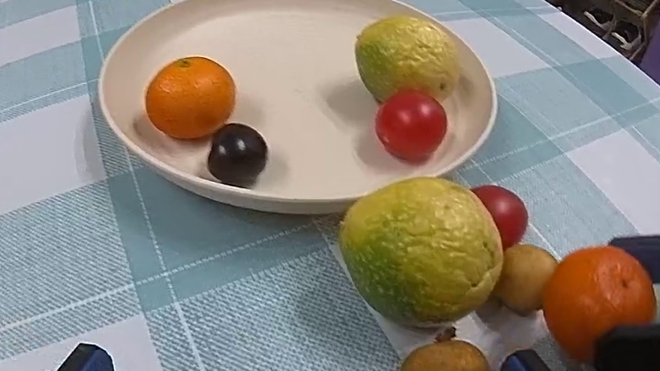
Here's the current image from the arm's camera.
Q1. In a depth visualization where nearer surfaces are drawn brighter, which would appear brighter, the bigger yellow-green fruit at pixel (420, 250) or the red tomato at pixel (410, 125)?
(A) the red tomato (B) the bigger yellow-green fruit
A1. B

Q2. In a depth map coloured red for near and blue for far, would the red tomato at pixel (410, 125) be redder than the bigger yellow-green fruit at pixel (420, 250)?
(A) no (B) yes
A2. A

